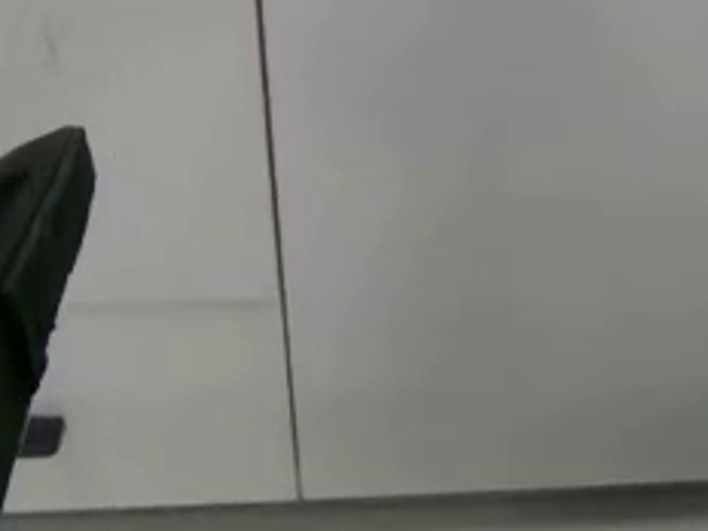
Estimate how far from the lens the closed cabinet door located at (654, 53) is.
Roughly 399 millimeters
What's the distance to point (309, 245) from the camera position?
Roughly 472 millimeters
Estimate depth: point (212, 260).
Roughly 476 millimeters
